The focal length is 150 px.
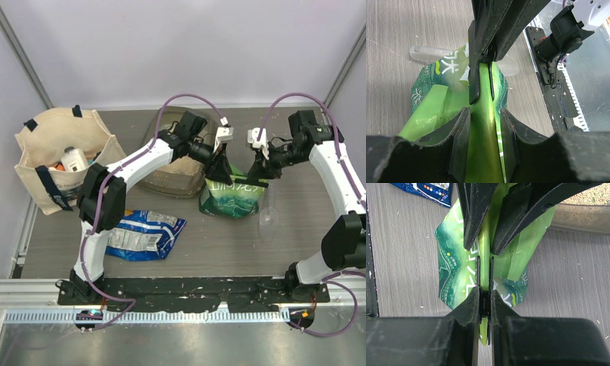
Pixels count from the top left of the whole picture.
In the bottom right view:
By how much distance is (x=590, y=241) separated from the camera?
0.346 meters

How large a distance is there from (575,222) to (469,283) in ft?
0.707

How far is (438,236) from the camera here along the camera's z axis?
0.691ft

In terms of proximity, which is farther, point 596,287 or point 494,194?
point 596,287

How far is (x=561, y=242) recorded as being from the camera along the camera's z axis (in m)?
0.345

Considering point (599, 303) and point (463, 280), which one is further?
point (599, 303)

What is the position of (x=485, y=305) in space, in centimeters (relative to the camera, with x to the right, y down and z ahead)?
(-0.3, 3.0, 14.4)

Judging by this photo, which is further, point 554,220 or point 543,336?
point 554,220

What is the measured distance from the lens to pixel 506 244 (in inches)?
6.24

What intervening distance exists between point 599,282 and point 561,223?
0.605ft

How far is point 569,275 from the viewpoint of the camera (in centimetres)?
34.3

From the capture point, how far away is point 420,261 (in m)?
0.339

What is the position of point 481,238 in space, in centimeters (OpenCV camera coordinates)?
(-0.7, -3.8, 15.7)

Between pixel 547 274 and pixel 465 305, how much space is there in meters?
0.287

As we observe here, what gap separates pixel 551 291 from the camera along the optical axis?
34.1 centimetres

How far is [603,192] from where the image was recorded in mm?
341

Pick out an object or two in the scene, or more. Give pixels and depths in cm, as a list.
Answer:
- thin black clip (484, 304): 14.4 cm

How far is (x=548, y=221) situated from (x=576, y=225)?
11.7 cm
